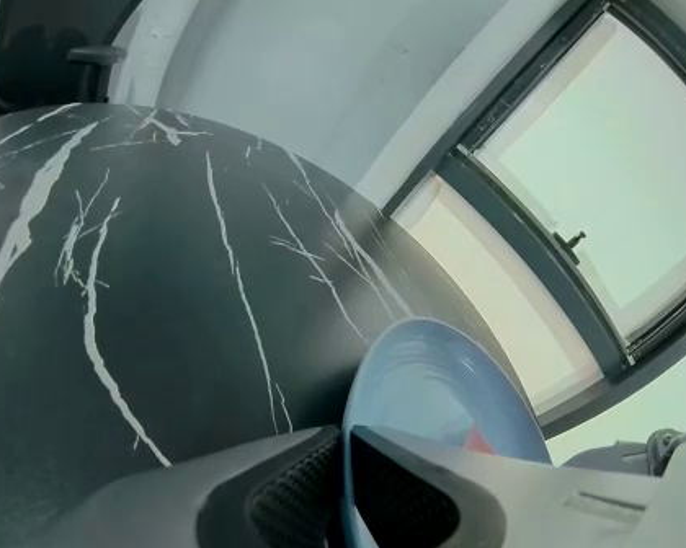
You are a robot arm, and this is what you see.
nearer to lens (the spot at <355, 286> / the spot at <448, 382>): spot at <448, 382>
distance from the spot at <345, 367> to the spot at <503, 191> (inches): 27.0
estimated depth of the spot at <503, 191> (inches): 23.5
